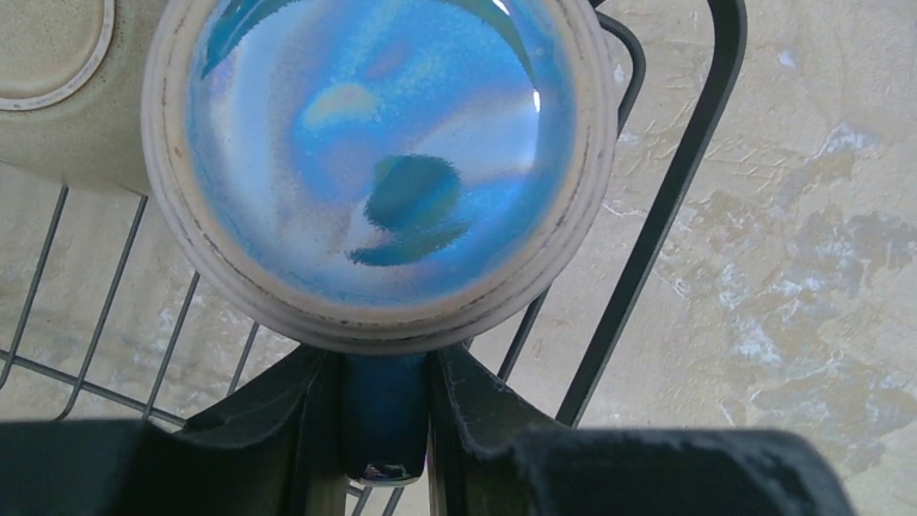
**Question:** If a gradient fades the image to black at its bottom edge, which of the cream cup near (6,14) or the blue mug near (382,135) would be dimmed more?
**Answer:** the blue mug

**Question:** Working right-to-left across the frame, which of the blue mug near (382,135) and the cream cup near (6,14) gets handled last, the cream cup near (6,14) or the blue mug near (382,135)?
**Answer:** the cream cup

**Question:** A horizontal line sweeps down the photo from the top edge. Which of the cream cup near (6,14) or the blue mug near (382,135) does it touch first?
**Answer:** the cream cup

